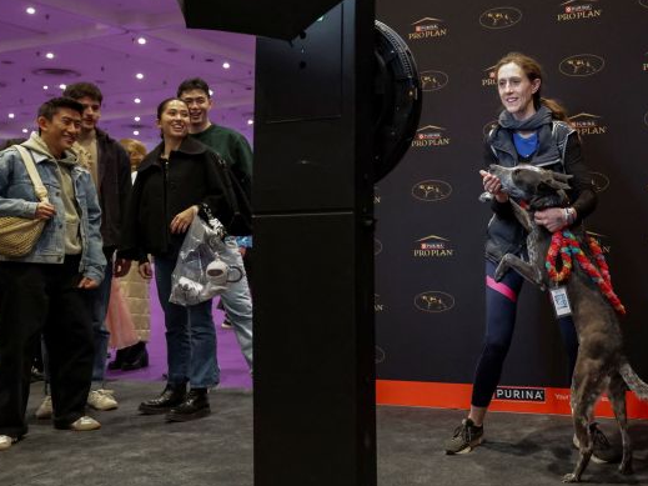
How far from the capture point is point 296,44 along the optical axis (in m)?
1.81

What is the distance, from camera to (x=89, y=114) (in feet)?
15.3

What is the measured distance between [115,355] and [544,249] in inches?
194

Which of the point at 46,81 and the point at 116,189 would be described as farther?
the point at 46,81

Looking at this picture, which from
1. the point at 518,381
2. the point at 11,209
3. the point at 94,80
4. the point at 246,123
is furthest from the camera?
the point at 246,123

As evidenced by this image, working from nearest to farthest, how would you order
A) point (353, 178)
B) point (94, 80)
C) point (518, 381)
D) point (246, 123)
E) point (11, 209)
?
point (353, 178), point (11, 209), point (518, 381), point (94, 80), point (246, 123)

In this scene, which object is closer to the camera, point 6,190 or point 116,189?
point 6,190

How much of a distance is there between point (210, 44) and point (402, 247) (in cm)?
1009

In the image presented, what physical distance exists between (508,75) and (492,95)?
1084 mm

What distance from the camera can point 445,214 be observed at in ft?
15.3

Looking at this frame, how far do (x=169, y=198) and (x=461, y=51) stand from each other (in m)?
2.00

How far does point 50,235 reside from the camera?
390cm

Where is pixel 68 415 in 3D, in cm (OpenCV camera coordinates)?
(-140, 94, 415)

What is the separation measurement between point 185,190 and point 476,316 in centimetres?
190

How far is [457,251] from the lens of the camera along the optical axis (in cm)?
461

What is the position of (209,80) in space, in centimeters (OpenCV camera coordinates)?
(-253, -358, 1669)

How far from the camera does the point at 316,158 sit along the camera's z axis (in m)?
1.78

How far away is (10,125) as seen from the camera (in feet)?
75.5

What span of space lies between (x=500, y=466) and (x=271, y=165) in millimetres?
2055

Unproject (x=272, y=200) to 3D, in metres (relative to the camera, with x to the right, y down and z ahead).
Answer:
(-0.12, -0.10, 1.84)

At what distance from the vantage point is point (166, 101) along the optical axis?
4452mm

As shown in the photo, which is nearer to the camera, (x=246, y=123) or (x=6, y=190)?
(x=6, y=190)

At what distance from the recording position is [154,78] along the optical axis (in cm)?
1634
